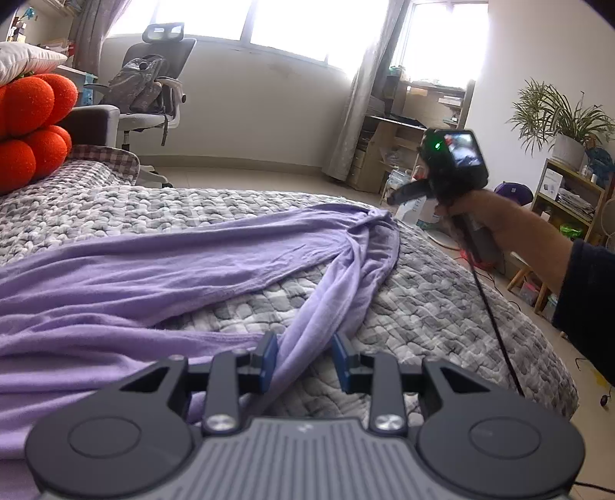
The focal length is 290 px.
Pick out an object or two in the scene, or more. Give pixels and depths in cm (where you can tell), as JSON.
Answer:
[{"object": "potted plant", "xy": [565, 123]}, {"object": "office chair", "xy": [181, 54], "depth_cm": 121.4}, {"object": "lilac garment", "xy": [161, 284], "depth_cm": 19.3}, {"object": "orange pumpkin cushion", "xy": [27, 127]}, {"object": "grey knitted bed cover", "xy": [441, 303], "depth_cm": 27.5}]

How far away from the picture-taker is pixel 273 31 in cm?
174.4

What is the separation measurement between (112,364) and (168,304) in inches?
2.38

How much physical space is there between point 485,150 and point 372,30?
1.451 m

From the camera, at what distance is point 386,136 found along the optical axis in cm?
226.5

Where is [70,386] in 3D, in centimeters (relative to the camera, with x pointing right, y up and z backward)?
(-11.9, -5.8, -10.1)

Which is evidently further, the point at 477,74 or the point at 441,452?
the point at 477,74

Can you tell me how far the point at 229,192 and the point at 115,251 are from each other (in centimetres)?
24.4

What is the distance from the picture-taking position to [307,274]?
0.269m

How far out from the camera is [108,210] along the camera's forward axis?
279mm

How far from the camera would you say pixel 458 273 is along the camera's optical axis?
0.357 m

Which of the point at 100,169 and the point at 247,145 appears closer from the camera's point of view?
the point at 100,169

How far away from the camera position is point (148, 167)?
1.536m

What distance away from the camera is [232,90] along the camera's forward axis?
1884 millimetres

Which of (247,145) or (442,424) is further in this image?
(247,145)

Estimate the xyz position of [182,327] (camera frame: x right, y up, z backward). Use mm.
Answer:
(-81, -37, -176)

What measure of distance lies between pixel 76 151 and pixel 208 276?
2.254 feet

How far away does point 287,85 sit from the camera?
2037mm
